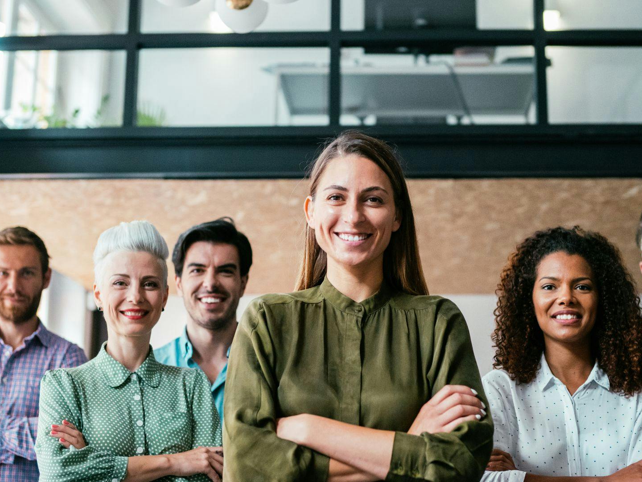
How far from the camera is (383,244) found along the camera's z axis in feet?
5.48

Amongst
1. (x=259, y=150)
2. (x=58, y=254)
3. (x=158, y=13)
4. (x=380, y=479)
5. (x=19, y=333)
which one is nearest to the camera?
(x=380, y=479)

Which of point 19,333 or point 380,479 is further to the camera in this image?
point 19,333

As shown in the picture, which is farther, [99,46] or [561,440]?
[99,46]

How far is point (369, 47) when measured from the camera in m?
4.46

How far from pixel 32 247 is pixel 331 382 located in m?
1.82

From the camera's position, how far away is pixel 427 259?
257 inches

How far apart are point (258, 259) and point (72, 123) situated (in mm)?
2189

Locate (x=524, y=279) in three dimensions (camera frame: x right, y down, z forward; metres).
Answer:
(0.57, 0.11, 2.37)

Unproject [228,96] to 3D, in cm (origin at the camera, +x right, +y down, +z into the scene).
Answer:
(-52, -81, 477)

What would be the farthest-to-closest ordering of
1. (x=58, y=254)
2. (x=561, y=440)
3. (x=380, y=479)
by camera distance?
(x=58, y=254)
(x=561, y=440)
(x=380, y=479)

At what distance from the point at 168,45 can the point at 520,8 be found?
1.93 meters

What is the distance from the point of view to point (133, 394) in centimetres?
219

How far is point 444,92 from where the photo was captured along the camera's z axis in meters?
4.65

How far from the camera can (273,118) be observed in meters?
4.61

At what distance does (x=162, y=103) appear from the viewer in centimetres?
482

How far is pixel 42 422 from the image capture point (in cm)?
213

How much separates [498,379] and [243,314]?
34.1 inches

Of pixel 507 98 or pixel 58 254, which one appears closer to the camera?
pixel 507 98

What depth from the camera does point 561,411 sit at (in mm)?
2162

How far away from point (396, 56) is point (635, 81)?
1325 millimetres

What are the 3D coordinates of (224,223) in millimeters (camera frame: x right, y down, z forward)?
(-337, -60, 2972)

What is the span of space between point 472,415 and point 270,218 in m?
4.18
